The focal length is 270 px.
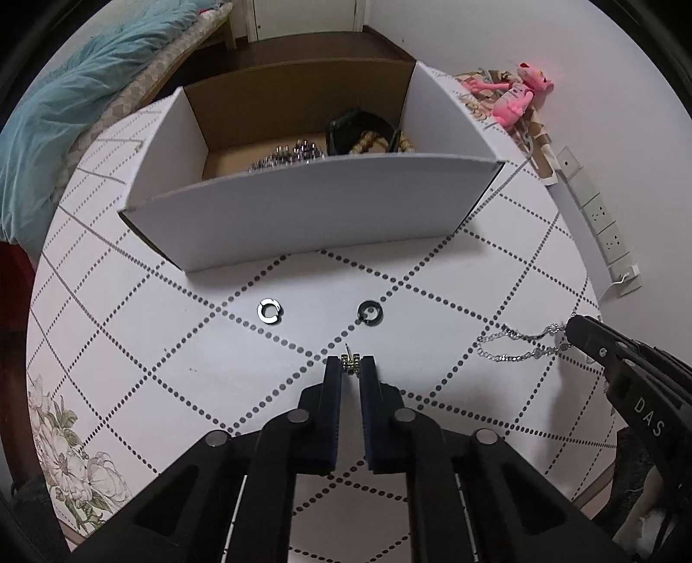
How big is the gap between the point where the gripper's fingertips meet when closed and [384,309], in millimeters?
36

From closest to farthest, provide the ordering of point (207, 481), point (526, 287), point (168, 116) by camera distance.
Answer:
point (207, 481) < point (168, 116) < point (526, 287)

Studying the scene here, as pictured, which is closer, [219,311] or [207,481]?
[207,481]

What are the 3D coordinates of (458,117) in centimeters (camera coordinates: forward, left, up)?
(11.6, -6.3, 10.0)

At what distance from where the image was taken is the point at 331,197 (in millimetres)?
110

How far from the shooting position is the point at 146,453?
10.4 centimetres

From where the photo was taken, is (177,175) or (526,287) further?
(526,287)

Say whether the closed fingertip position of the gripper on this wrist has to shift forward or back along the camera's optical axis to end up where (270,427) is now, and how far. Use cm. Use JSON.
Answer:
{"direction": "back", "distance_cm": 6.1}

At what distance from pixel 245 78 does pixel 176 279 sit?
0.14m

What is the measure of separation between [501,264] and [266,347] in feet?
0.52

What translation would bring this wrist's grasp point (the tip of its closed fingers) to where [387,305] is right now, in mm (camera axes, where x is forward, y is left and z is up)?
(15, -22, 29)

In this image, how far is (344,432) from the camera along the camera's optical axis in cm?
12.1

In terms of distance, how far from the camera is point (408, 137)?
0.18 metres

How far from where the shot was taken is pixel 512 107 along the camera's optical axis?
450 mm

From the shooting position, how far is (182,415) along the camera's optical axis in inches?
4.58

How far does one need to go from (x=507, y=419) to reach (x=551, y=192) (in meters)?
0.81

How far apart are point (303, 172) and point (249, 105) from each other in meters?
0.12

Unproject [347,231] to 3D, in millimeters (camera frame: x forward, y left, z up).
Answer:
(141, 0, 34)

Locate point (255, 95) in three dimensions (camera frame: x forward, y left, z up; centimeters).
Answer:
(14.3, 6.7, 14.3)

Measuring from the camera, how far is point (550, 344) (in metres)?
0.14

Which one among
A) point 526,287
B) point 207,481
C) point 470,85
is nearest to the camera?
point 207,481

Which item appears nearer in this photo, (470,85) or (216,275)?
(216,275)

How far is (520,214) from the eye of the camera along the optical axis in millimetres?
177

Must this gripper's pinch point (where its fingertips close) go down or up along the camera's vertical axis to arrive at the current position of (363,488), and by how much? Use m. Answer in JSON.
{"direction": "down", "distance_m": 0.066}

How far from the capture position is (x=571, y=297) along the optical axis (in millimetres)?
155

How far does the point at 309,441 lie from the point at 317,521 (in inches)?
3.32

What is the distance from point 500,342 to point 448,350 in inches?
1.47
